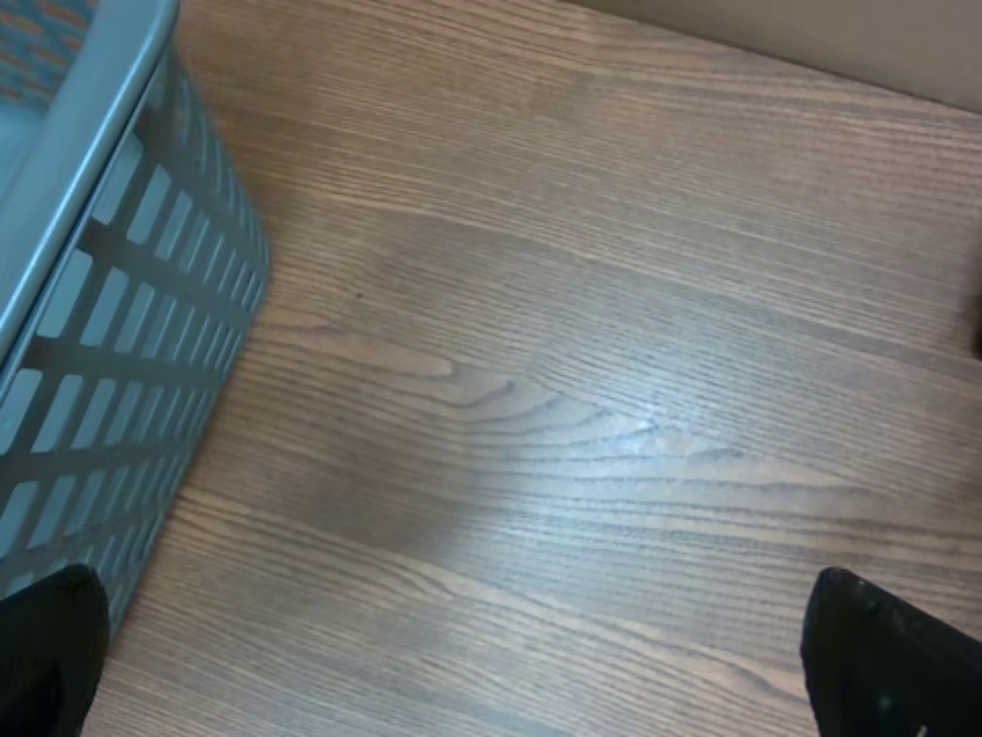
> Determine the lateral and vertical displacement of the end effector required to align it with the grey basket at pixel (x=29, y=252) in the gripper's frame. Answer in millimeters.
The gripper should go 94 millimeters to the left and 30 millimeters up.
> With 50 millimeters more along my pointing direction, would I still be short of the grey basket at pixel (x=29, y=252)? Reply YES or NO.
YES
